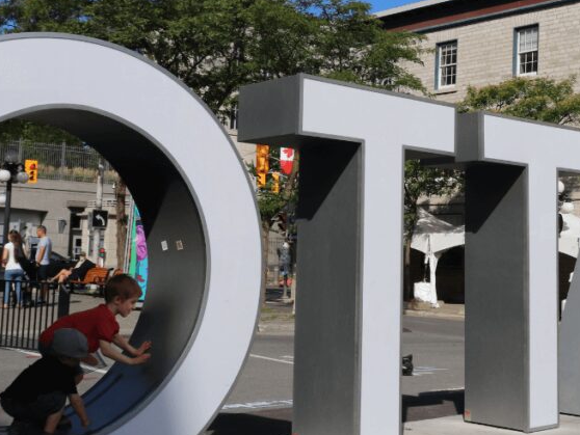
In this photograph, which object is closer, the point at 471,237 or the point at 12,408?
the point at 12,408

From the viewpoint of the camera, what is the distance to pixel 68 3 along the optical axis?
83.8ft

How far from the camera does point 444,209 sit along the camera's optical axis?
31.5 meters

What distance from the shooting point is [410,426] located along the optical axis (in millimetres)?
7940

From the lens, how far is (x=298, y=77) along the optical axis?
248 inches

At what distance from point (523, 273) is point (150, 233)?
9.95ft

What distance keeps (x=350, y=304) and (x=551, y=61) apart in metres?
24.4

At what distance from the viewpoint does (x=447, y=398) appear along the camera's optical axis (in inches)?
415

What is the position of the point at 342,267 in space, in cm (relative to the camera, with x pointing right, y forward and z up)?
(37, 666, -35)

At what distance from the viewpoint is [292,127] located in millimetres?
6303

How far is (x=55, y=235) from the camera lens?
47945 mm

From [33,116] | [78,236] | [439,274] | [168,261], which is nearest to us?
[33,116]

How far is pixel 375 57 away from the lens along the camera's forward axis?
2719cm

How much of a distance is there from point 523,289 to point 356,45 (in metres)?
20.4

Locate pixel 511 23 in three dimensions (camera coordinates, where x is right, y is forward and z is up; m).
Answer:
(7.25, 30.34, 6.36)

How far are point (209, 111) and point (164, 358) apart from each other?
1.61 meters

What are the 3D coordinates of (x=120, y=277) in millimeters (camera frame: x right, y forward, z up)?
(-1066, 6194, -376)

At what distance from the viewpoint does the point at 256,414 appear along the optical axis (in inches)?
369

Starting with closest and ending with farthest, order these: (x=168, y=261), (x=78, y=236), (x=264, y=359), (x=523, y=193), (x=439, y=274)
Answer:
(x=168, y=261), (x=523, y=193), (x=264, y=359), (x=439, y=274), (x=78, y=236)

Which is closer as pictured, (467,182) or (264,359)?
(467,182)

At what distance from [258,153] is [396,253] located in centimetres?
1863

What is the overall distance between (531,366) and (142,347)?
3.19 m

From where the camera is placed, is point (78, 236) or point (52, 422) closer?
point (52, 422)
